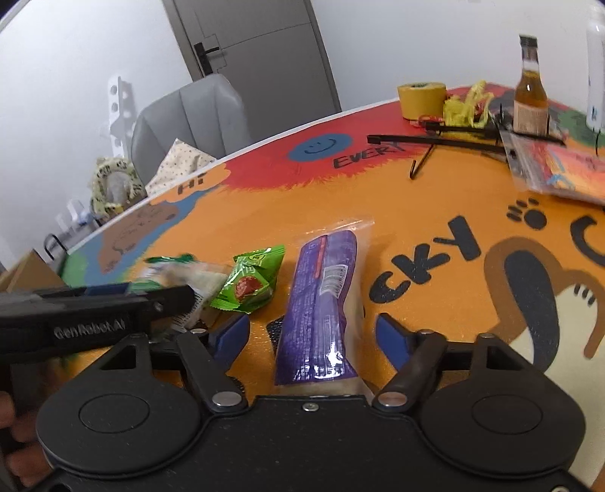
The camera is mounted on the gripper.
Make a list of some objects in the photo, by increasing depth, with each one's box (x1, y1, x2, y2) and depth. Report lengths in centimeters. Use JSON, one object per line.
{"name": "clear plastic snack bag", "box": [275, 221, 373, 400], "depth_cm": 11.9}
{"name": "clear plastic snack bag", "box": [130, 254, 231, 331], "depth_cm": 18.9}
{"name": "green candy wrapper", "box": [210, 245, 285, 314], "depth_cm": 19.2}
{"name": "yellow tape roll", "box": [397, 82, 447, 120], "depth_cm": 36.7}
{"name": "gray chair", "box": [130, 74, 252, 184], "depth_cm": 89.8}
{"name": "gray door", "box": [174, 0, 340, 141], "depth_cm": 151.3}

